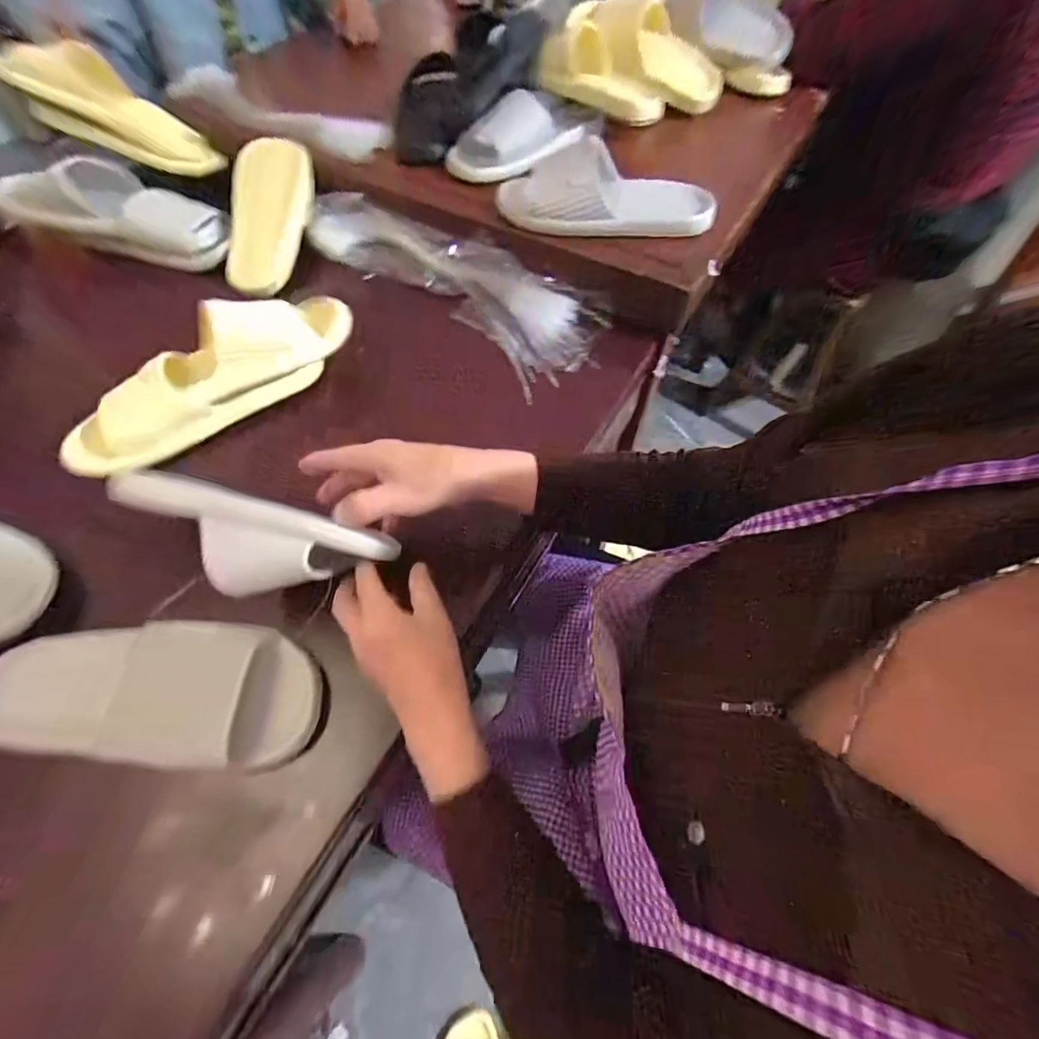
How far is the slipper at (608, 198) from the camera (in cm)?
57.4
